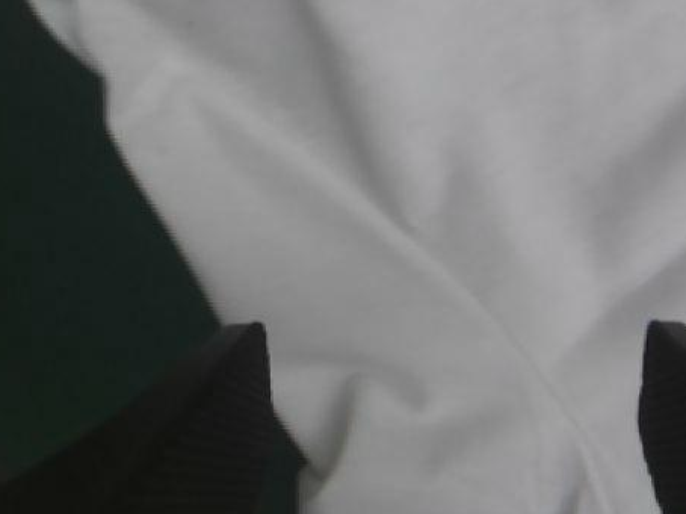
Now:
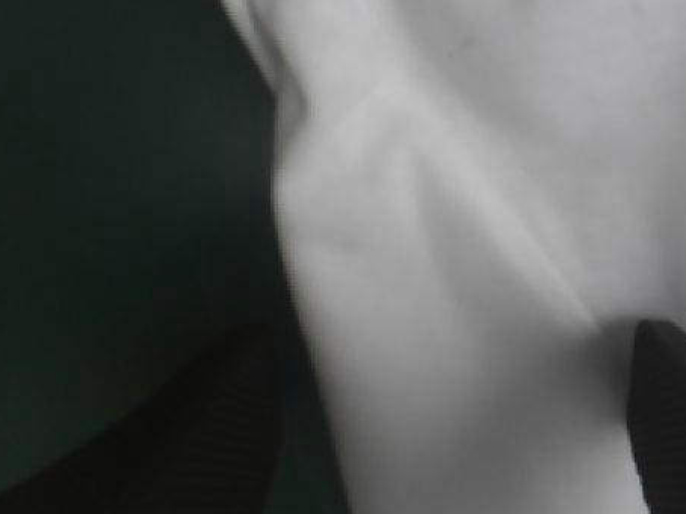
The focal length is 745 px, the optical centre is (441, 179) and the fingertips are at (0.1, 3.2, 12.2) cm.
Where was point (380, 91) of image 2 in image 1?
[159, 66]
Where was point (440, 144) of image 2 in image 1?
[200, 85]
